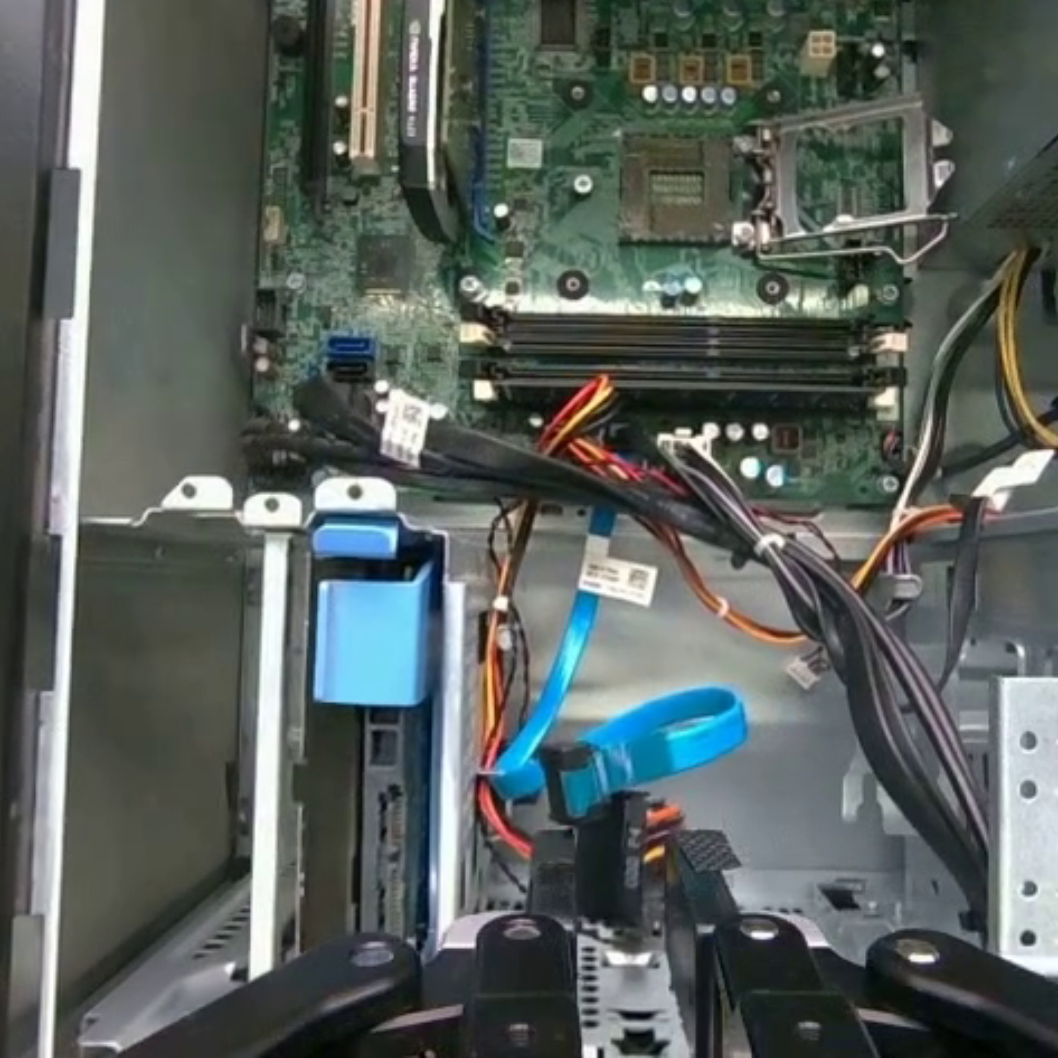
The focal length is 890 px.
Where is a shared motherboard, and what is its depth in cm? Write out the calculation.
Location: (540, 186)
Opposite edges: (265, 202), (908, 248)
Span in pixels = √((908 - 265)² + (248 - 202)²) = 645 px
True span ≈ 24.1 cm
Depth = focal length · true span / span in pixels = 890 · 24.1 / 645 = 33.3 cm
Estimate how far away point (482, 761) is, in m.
0.256
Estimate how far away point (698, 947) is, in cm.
11.6
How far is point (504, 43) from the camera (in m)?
0.342
